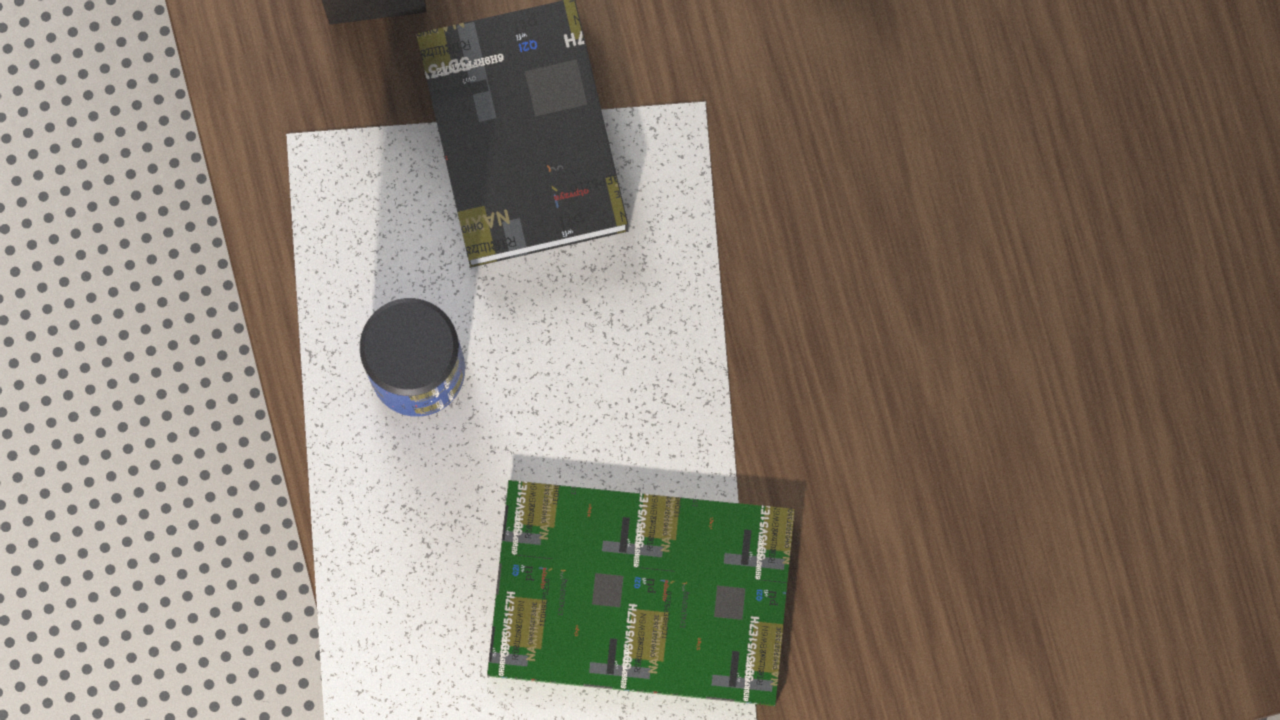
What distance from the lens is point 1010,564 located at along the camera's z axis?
3.03 m

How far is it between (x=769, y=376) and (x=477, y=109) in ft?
1.00

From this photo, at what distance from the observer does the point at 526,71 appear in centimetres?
306.5

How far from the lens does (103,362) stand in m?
3.71

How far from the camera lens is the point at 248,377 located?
370.7 centimetres

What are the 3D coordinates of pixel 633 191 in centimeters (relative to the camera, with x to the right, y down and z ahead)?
(-0.5, -13.1, 307.9)

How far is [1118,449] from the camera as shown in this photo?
9.990 ft

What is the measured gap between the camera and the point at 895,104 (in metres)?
3.09

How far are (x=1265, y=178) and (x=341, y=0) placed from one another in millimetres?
727

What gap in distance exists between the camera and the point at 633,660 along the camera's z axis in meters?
3.01

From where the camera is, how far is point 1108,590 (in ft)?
9.93

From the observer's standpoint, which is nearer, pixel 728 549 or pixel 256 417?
pixel 728 549

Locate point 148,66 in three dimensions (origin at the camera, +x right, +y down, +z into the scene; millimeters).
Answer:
(-465, -278, 3757)

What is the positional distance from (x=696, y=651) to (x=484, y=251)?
346mm

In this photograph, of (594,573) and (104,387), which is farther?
(104,387)

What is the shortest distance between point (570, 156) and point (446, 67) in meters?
0.12
